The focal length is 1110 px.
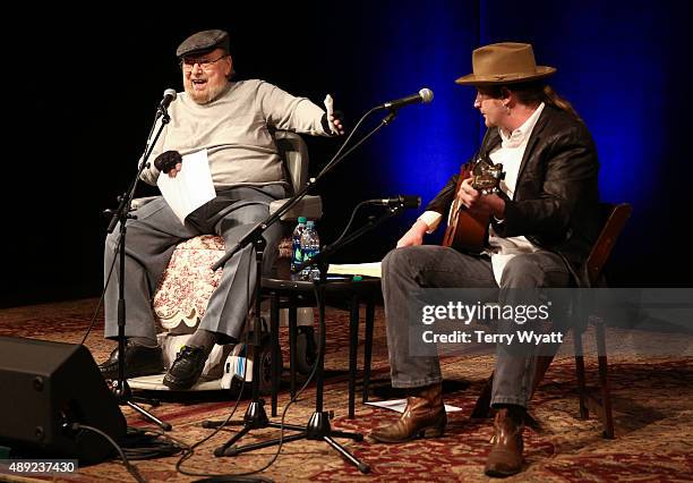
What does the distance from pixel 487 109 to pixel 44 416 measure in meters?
1.69

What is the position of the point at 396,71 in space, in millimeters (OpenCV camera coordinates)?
(338, -1135, 7453)

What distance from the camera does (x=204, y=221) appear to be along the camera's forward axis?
14.8ft

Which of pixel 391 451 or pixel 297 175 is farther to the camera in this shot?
pixel 297 175

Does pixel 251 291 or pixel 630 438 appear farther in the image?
pixel 251 291

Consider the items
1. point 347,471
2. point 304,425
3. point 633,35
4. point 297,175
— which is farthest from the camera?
point 633,35

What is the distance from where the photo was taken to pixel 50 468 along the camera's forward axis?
3076mm

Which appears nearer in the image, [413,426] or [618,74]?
[413,426]

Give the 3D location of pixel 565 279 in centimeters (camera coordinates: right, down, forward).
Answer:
(67, 12, 338)

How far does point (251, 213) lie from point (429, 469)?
1633 mm

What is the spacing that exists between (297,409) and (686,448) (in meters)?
1.36

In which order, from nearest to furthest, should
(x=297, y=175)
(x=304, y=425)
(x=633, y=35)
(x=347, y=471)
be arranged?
(x=347, y=471), (x=304, y=425), (x=297, y=175), (x=633, y=35)

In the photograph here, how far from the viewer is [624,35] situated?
6375 mm

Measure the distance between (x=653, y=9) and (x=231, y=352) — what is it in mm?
3345

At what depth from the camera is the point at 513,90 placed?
3.61 m

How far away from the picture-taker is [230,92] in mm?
4879

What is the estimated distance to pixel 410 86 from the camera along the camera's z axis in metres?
7.42

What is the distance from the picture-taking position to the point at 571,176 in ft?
11.3

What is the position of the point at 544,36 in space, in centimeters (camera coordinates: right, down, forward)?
(118, -122, 666)

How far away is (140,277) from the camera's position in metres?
4.47

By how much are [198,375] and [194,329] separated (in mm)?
342

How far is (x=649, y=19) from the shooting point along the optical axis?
20.5 feet

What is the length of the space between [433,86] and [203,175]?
3.21 meters
